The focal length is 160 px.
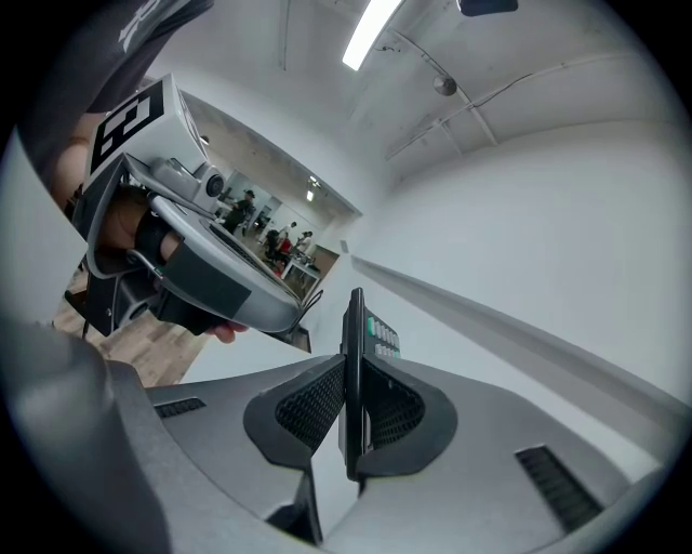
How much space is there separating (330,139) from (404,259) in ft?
6.048

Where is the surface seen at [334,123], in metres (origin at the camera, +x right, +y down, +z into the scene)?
(-0.191, -1.965, 1.690)

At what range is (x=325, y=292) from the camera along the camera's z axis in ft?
7.740

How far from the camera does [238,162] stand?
11.432ft

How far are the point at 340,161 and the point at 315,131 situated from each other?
517 millimetres

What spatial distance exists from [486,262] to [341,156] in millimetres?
2035

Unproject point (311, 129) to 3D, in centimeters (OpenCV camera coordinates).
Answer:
(-46.8, -182.0, 163.3)

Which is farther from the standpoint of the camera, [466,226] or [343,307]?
[343,307]

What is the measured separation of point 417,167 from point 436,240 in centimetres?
144.1

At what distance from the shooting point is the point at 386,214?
1.858m

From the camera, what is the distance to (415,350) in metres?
0.808

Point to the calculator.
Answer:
[354, 319]

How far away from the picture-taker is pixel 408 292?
1100 mm

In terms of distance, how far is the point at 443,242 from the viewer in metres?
0.876

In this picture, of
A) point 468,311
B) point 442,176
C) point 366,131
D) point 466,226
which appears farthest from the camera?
point 366,131

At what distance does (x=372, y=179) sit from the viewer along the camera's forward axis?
2.019 meters

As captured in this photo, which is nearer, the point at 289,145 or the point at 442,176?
the point at 442,176

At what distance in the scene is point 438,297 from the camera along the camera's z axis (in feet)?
2.850
